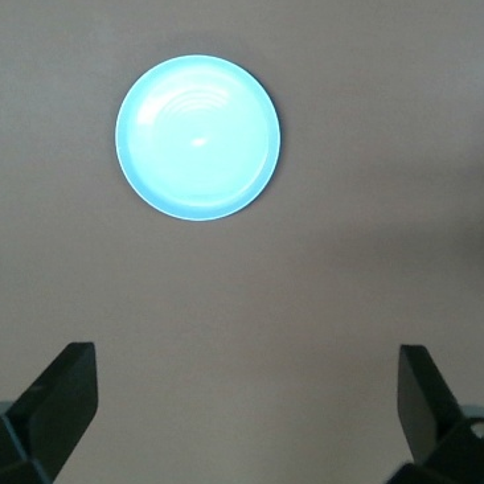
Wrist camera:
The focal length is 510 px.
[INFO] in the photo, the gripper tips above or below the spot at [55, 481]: above
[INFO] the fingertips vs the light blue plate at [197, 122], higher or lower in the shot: lower
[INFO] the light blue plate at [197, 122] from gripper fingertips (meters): 0.448
